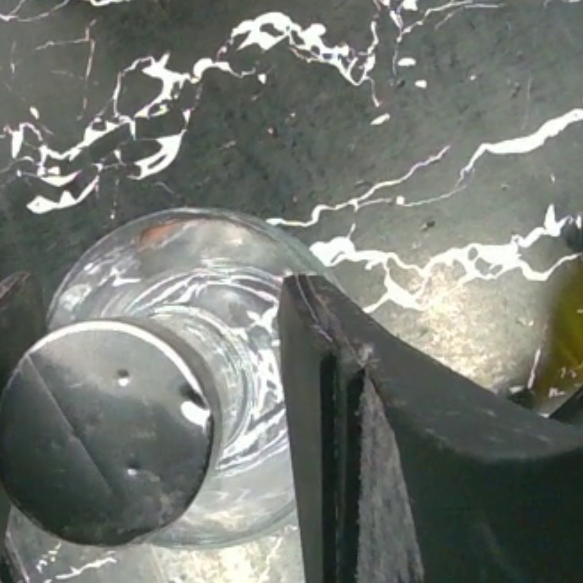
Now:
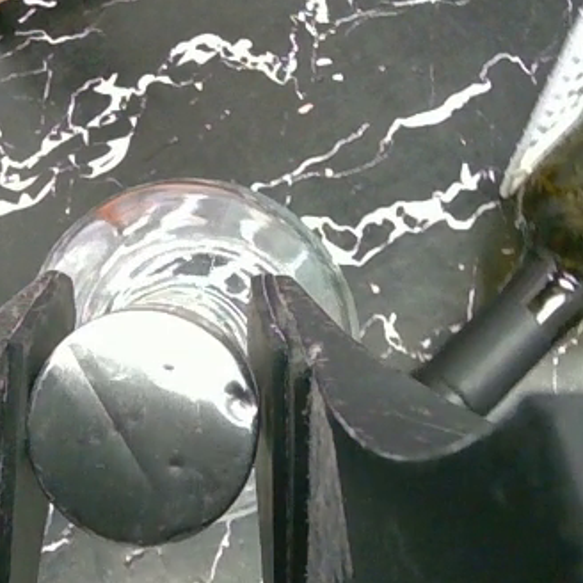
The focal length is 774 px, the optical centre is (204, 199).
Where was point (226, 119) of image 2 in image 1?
[291, 124]
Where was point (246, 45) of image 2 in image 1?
[319, 31]
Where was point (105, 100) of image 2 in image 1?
[156, 85]
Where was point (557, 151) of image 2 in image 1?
out of view
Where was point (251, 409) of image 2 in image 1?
moved
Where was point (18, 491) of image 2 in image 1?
on the gripper
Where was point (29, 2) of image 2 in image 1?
out of view
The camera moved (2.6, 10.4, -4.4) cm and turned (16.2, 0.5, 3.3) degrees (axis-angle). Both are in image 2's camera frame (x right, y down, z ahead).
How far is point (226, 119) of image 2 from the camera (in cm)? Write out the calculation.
In image 1: (291, 124)
Lens distortion: small
Without the rotation = (291, 124) rotated by (-16.2, -0.5, -3.3) degrees = (287, 340)
Shift in y = 340 - 119 = 221 px
Pixels from centre = 340 - 199 = 141 px
Depth = (focal length * move down - pixels from centre * move ahead) / shift = (774 * 10.4 - 141 * (-4.4)) / 221 = (8049.6 - (-620.4)) / 221 = 8670 / 221 = 39.2 cm
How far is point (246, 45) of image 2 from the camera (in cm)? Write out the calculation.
In image 1: (319, 31)
Lens distortion: small
Without the rotation = (319, 31) rotated by (-16.2, -0.5, -3.3) degrees = (306, 246)
Shift in y = 246 - 45 = 201 px
Pixels from centre = 246 - 199 = 47 px
Depth = (focal length * move down - pixels from centre * move ahead) / shift = (774 * 10.4 - 47 * (-4.4)) / 201 = (8049.6 - (-206.8)) / 201 = 8256.4 / 201 = 41.1 cm
